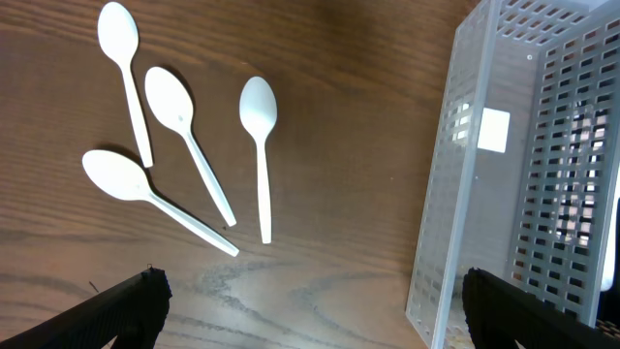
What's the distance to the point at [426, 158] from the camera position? about 13.2 in
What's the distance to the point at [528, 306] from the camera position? about 2.7 in
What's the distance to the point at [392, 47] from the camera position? about 13.3 in
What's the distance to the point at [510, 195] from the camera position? about 13.5 in
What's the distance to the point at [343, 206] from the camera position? about 12.8 in
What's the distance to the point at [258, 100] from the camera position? about 12.5 in
